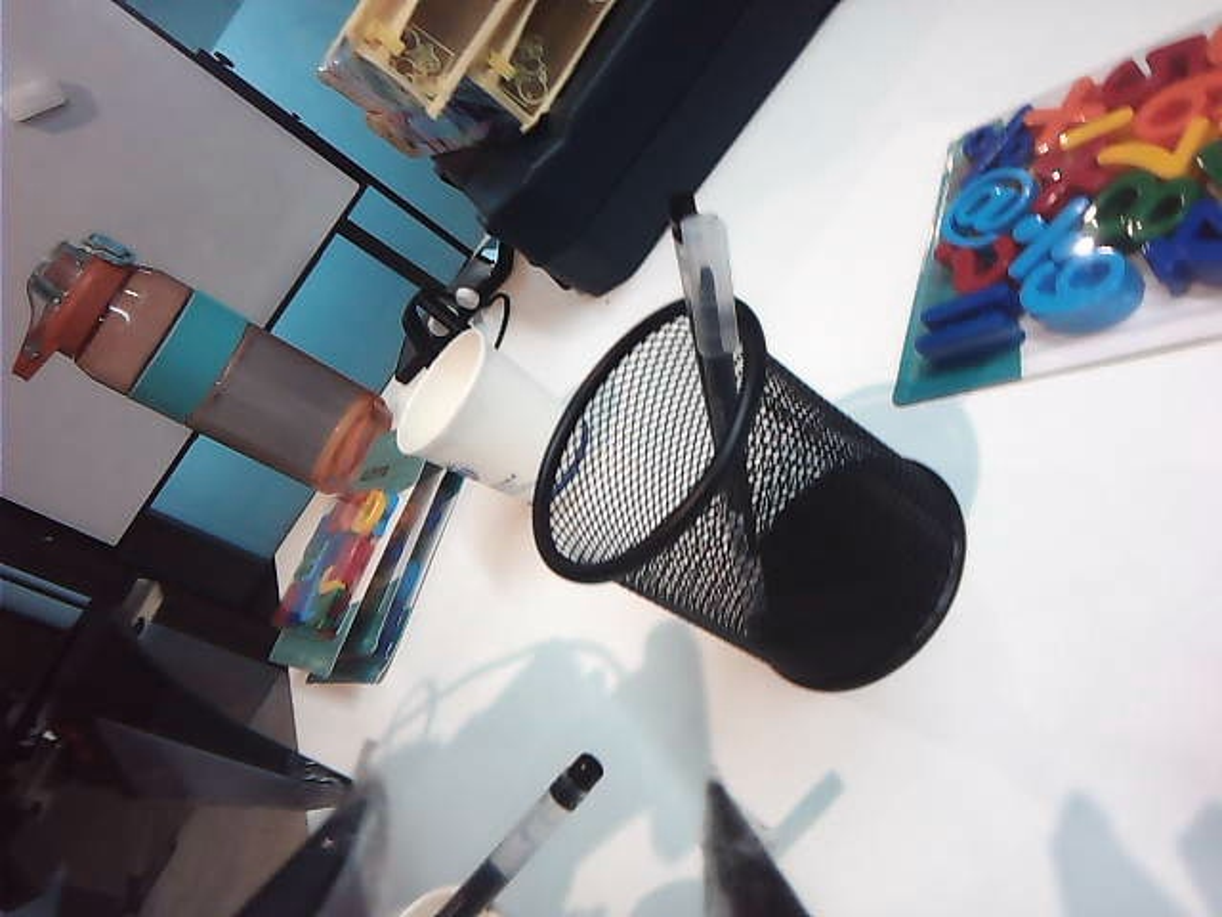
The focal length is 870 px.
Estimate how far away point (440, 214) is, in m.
2.770
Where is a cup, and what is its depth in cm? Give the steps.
Position in the image: (478, 415)
Opposite edges: (455, 470), (501, 355)
Size in the image = sqrt((501 - 455)^2 + (470 - 355)^2) = 124 px
Physical size ≈ 6.0 cm
Depth = focal length * physical size / size in the image = 870 * 6.0 / 124 = 42.1 cm
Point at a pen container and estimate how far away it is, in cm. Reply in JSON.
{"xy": [791, 535], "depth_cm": 23.3}
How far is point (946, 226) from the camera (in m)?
0.318
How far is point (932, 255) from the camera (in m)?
0.334
